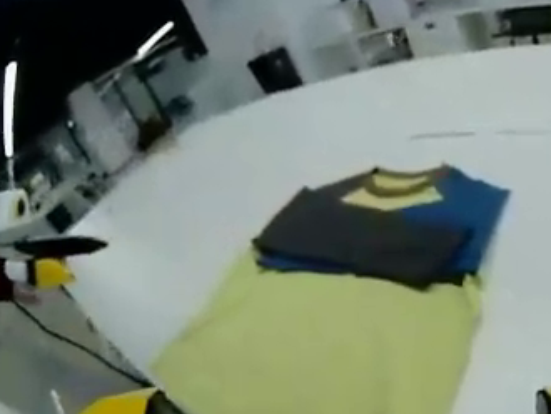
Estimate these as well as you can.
distance from camera to the spot at pixel <349, 157> in centimeters? Roughly is fine. Number only. 66
Is the distance from the camera to the spot at pixel <224, 276> smaller than the distance from the camera to the spot at pixel <374, 129>? Return a boolean. True
Estimate the real-world distance between the spot at pixel <111, 329> and the spot at pixel <349, 157>. Give it in centimeters. Roughly is fine. Number only. 56
What is the depth value of the spot at pixel <169, 95> in centimeters? Roughly is fine. Number only. 664
If you stretched a string from the spot at pixel <166, 112> straight to the spot at pixel <224, 276>, how long would it be in centimeters? Roughly is fine. Number only. 688
